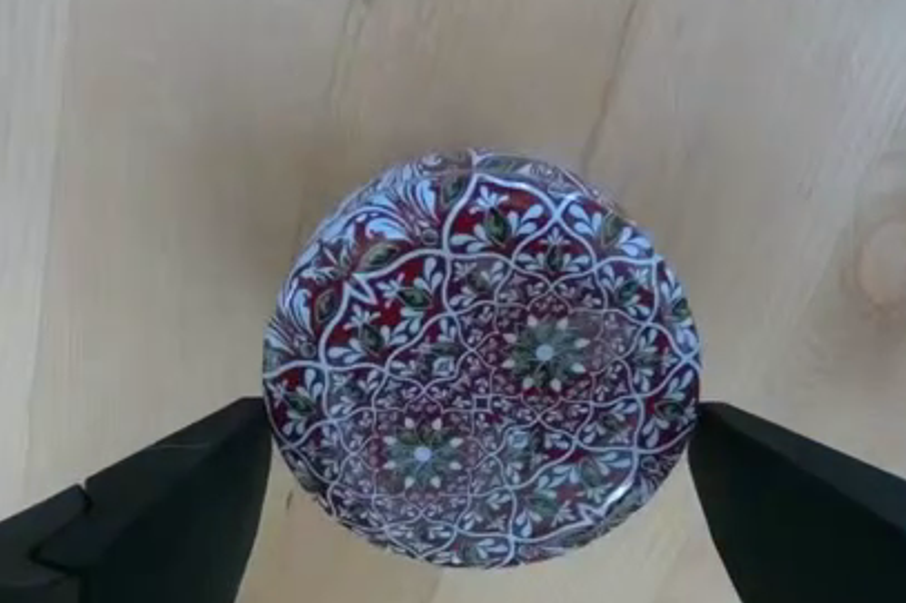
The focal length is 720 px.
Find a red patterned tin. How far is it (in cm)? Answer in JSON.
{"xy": [481, 357], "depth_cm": 9.7}
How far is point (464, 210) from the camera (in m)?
0.091
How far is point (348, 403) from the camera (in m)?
0.099
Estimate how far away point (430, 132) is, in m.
0.127
